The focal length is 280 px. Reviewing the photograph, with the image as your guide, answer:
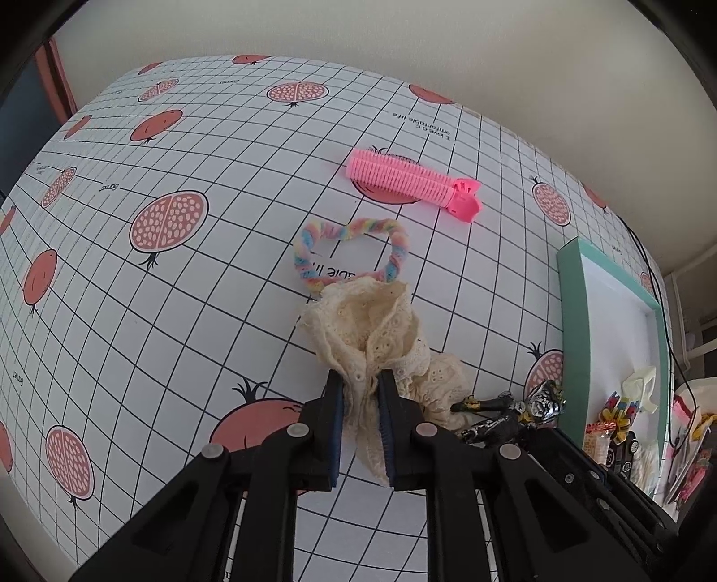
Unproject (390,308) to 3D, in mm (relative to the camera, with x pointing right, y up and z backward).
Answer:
(14, 0, -118)

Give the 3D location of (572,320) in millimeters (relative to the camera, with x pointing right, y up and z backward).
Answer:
(176, -11, -175)

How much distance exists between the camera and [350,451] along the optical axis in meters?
0.136

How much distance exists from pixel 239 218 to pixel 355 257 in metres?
0.087

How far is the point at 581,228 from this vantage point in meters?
0.241

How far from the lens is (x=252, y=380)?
0.142m

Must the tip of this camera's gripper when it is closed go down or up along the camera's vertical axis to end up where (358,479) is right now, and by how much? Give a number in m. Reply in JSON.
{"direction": "down", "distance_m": 0.060}

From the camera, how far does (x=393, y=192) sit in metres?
0.201

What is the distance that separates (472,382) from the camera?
0.160m

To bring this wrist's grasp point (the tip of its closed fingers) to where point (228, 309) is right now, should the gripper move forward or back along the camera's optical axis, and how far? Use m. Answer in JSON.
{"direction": "forward", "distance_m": 0.022}

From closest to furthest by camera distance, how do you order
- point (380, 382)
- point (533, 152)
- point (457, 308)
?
point (380, 382) < point (457, 308) < point (533, 152)

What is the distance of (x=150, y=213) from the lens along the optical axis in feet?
0.542

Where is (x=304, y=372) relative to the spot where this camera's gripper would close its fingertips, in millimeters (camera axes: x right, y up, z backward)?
(-29, -1, -17)

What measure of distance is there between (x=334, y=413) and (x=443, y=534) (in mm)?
54

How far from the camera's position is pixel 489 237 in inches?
7.98

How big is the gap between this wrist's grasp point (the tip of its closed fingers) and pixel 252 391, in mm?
60

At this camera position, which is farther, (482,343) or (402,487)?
(482,343)

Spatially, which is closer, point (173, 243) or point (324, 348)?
point (324, 348)

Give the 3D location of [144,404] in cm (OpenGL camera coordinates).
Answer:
(-13.0, -5.9, -12.3)

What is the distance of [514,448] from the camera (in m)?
0.063

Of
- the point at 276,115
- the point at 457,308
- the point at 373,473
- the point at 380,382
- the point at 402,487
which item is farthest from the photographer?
the point at 276,115

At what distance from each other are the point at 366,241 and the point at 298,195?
0.062 metres

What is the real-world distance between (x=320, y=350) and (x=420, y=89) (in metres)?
0.368

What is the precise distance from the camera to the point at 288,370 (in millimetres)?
147

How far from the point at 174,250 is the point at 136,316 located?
0.053 metres

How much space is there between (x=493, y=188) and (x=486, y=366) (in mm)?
173

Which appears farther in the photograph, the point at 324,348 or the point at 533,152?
the point at 533,152
